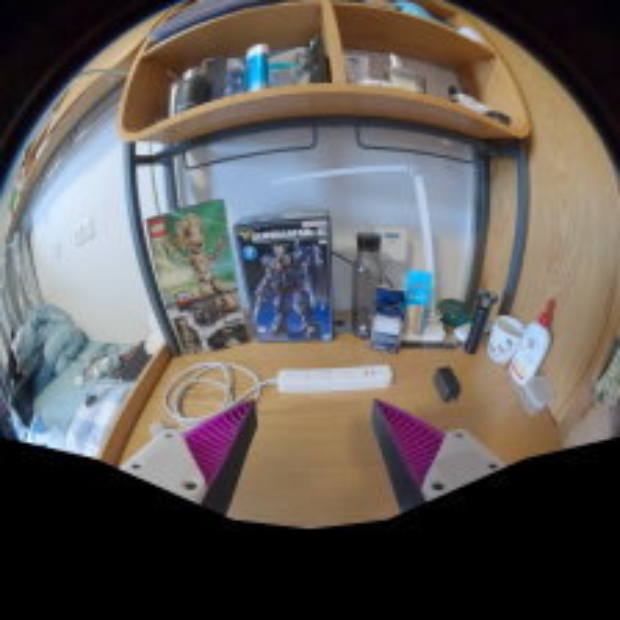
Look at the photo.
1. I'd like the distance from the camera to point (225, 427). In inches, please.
4.5in
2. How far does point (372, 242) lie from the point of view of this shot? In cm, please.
48.6cm
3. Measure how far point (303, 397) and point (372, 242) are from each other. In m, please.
0.346m
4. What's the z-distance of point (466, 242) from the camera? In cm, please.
61.5cm
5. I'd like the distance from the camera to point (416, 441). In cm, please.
9.7cm
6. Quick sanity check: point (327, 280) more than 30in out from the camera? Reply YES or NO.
NO
